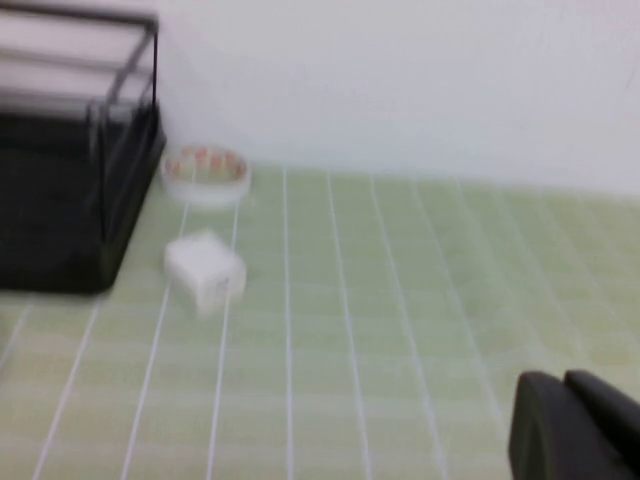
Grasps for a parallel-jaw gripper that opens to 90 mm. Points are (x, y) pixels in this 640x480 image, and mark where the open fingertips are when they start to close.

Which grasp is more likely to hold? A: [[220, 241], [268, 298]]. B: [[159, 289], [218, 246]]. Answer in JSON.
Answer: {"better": "B", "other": "slips"}

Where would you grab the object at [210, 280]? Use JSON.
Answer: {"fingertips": [[150, 271], [258, 279]]}

